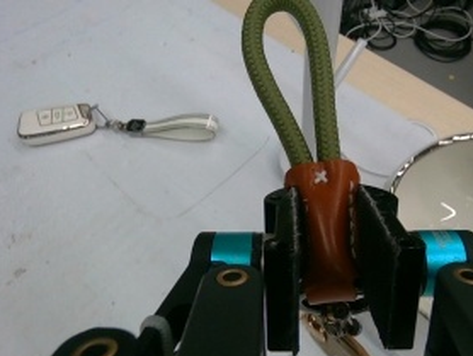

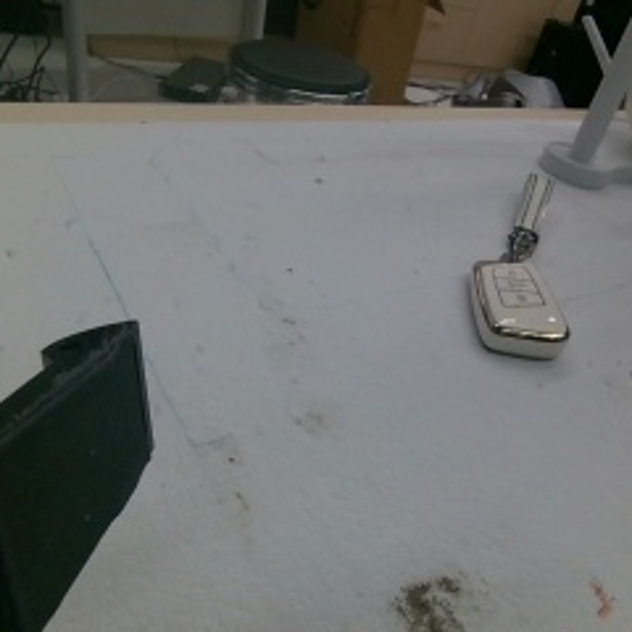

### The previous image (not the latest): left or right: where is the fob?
left

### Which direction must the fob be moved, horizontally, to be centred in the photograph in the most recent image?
left

